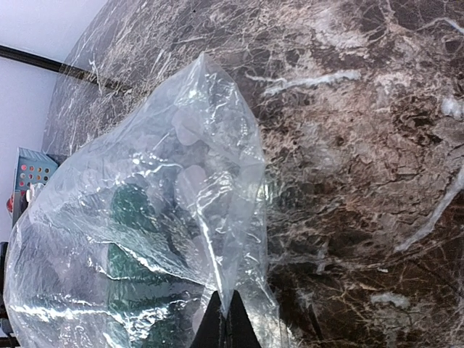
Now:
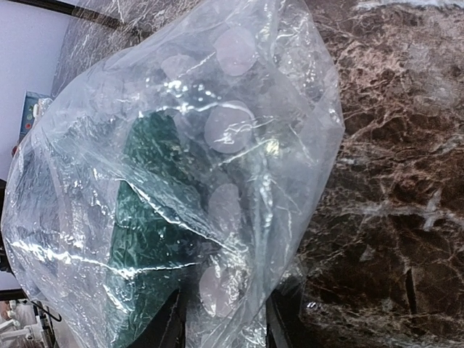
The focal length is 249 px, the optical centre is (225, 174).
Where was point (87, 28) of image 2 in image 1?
[72, 91]
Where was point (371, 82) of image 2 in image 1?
[271, 160]
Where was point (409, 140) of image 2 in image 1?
[300, 204]
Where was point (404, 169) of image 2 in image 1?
[297, 227]
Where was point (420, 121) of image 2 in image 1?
[308, 188]
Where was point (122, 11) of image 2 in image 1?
[100, 82]
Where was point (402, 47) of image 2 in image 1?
[295, 127]
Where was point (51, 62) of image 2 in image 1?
[41, 118]
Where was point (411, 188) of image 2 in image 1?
[303, 242]
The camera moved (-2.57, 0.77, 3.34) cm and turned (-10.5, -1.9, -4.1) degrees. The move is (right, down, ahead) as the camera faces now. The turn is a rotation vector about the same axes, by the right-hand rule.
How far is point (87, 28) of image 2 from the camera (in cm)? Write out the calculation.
Same point in image 1: (72, 91)
Lens distortion: too large to triangulate
Estimated depth: about 35.5 cm
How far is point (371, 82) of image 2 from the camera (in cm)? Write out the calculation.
Same point in image 1: (271, 160)
Lens distortion: too large to triangulate
Estimated depth: about 7.2 cm
